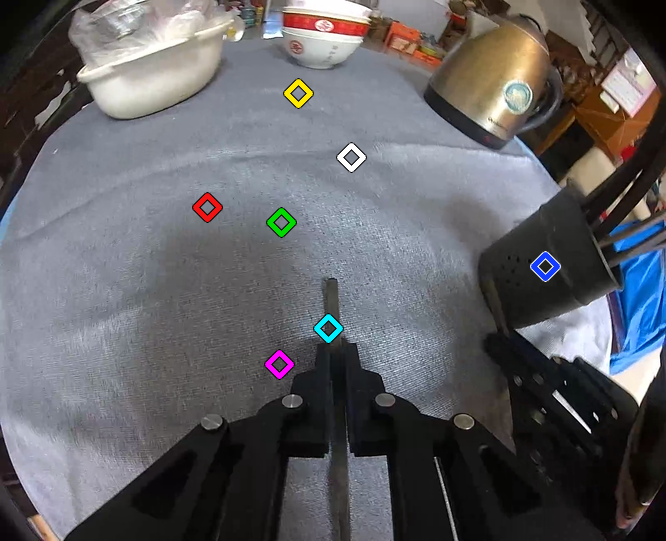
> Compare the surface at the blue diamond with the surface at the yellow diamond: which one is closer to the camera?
Should be the surface at the blue diamond.
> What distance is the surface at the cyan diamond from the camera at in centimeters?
The depth is 13.5 cm.
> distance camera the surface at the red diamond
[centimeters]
Depth: 14.5 cm.
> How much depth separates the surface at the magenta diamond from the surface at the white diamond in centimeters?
The surface at the white diamond sits 6.7 cm further back.
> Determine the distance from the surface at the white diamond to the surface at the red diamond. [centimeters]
About 11.9 cm apart.
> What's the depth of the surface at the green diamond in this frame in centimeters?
I'd say 15.3 cm.
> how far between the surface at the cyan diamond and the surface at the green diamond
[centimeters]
Around 7.1 cm.
